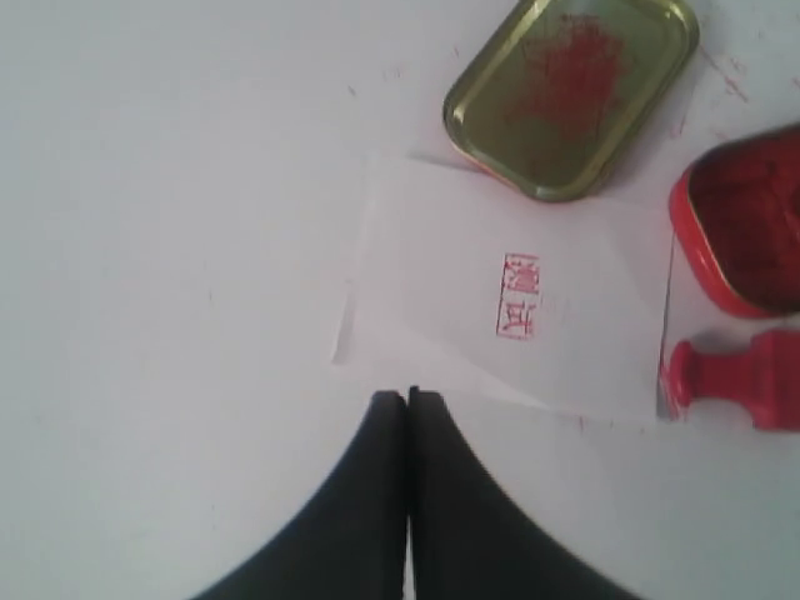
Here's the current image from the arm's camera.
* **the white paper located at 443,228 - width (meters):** 0.09
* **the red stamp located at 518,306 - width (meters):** 0.02
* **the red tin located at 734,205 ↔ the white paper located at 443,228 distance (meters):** 0.13
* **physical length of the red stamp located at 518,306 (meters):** 0.04
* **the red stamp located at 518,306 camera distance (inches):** 11
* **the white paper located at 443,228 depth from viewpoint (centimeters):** 29
